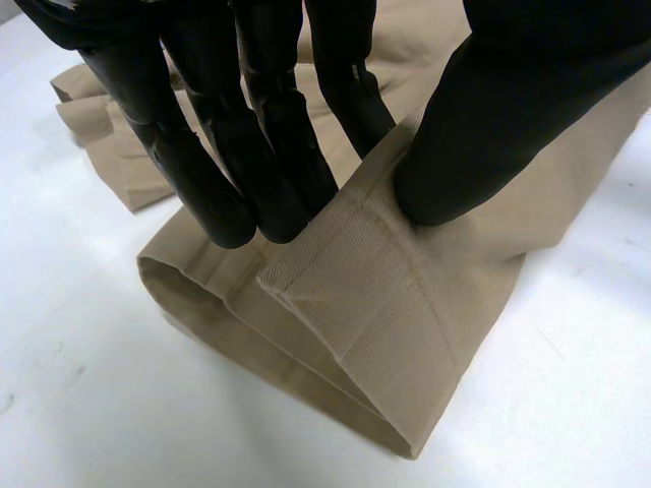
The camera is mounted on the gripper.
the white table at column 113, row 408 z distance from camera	20.0 cm
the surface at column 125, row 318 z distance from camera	22.8 cm
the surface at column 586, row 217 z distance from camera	20.8 cm
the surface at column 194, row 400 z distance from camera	19.5 cm
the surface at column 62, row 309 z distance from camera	23.9 cm
